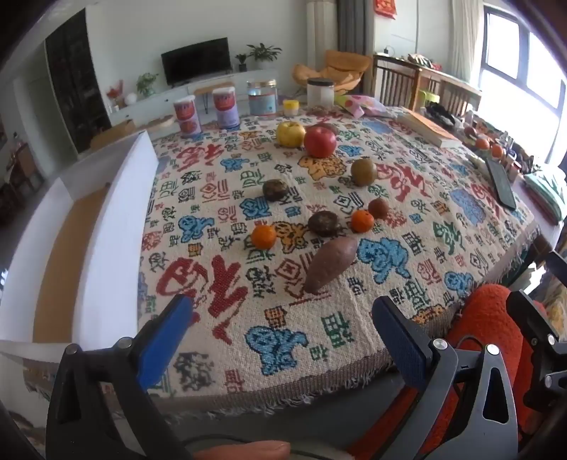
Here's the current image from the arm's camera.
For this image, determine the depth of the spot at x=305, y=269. It's about 26 cm away.
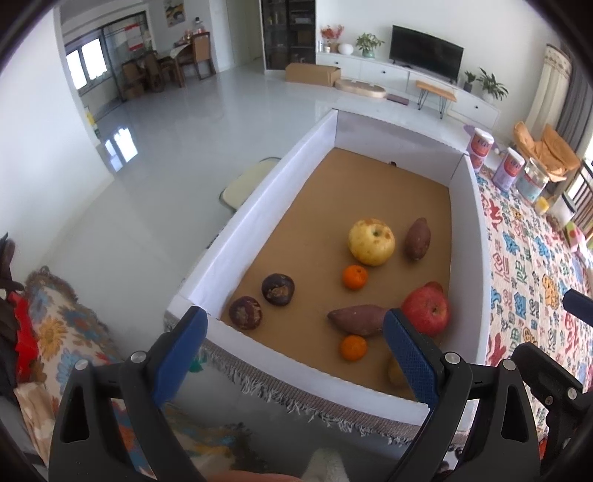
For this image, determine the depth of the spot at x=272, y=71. It's about 259 cm away.
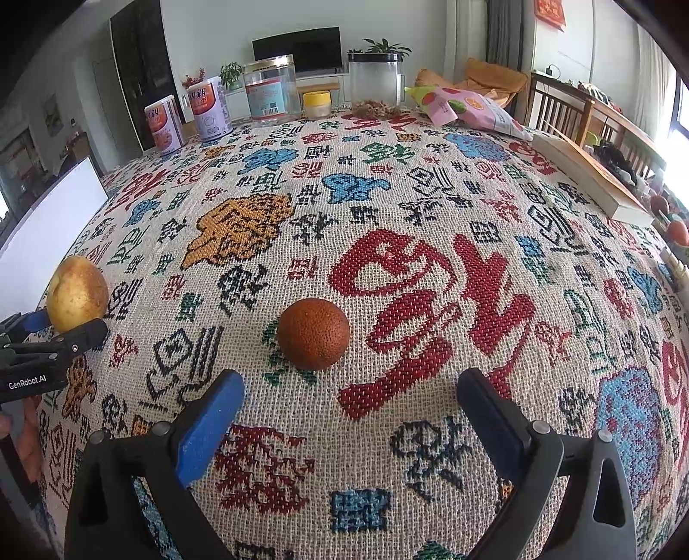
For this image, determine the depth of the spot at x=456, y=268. It's about 15 cm away.
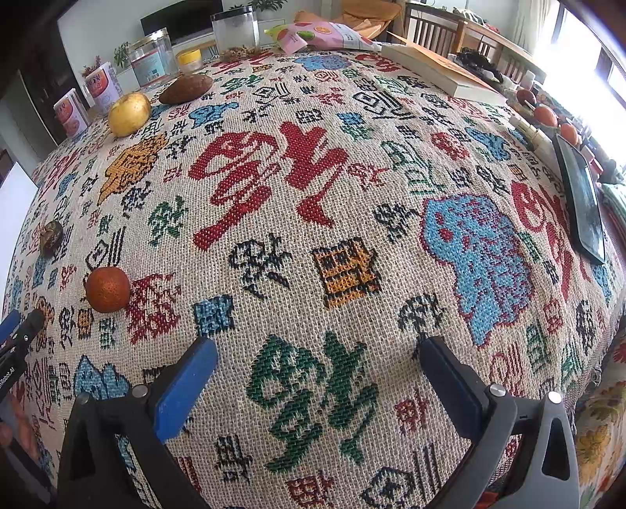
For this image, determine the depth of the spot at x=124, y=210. It's about 15 cm away.
